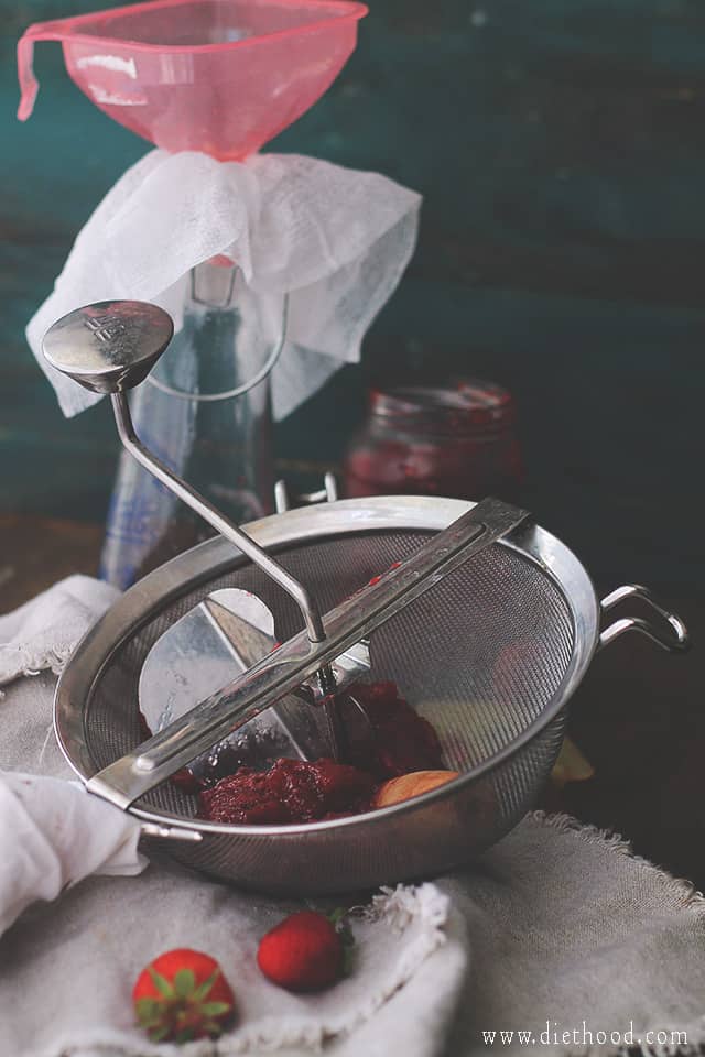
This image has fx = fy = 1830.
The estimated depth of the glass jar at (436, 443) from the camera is 0.85 metres.
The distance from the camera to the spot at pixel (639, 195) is 0.91 metres.
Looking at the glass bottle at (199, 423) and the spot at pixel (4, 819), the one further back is the glass bottle at (199, 423).
